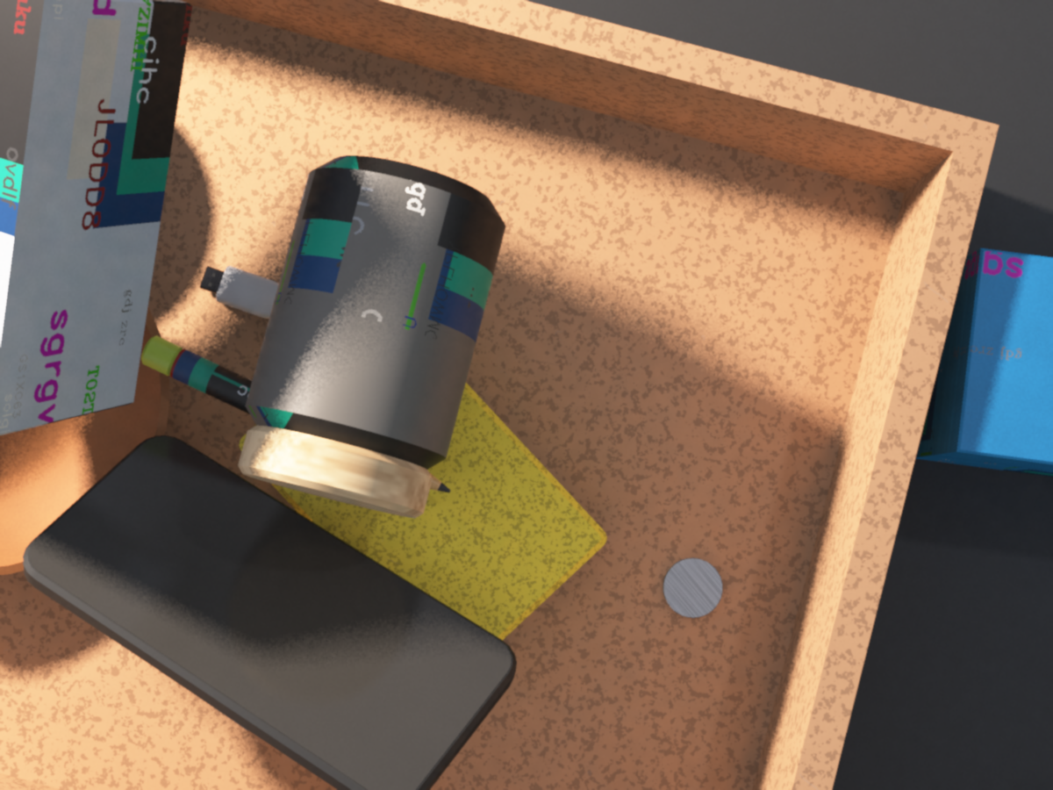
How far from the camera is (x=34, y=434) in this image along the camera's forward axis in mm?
607

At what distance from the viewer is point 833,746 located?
540 millimetres

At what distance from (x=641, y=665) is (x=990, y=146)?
21.0 cm

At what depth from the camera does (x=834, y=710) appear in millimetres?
541

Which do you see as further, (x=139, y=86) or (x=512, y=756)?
(x=512, y=756)

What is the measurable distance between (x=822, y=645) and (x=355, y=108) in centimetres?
24.7

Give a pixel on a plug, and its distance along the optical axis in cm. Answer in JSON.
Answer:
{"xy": [241, 290], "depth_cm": 61.4}

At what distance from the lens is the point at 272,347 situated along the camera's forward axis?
0.528m

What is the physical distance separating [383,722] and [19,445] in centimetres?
17.1

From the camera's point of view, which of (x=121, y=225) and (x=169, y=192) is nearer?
(x=121, y=225)

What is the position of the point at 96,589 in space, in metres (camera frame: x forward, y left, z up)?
(0.546, 0.133, -0.060)

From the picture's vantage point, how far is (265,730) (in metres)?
0.525

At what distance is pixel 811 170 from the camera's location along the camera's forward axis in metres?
0.625

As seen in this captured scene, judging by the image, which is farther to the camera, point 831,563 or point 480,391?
point 480,391

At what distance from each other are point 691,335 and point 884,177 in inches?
3.37

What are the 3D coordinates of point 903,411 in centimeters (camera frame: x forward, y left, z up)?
(54.7, -11.7, -0.5)

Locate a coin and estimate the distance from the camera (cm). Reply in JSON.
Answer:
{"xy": [692, 587], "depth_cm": 61.3}

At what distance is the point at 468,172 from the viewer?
2.050 ft

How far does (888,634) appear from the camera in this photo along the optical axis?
0.617 m
